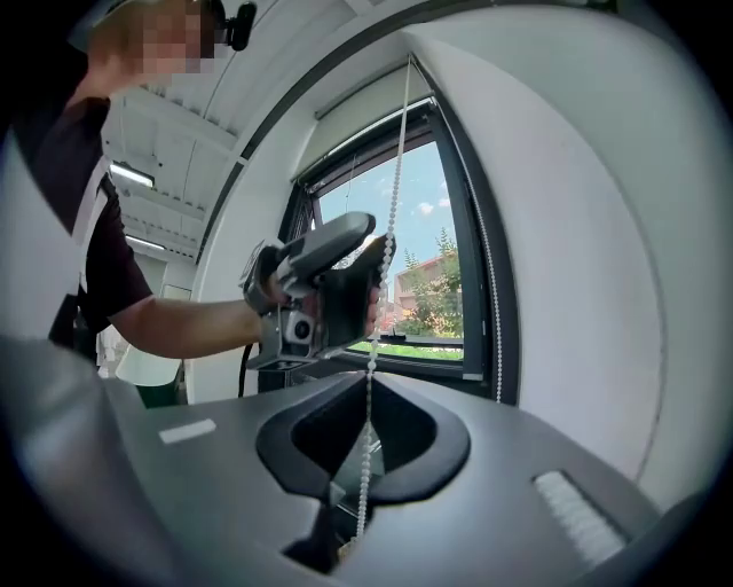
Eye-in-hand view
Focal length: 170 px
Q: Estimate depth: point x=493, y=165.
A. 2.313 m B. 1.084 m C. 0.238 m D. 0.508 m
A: C.
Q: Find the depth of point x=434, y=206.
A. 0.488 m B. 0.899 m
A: A.
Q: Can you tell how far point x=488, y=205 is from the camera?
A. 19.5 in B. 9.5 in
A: B.
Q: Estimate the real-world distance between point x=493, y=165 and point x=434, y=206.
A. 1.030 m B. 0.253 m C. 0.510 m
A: B.
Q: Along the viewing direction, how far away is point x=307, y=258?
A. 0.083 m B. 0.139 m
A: B.
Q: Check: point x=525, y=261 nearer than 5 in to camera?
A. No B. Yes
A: A.
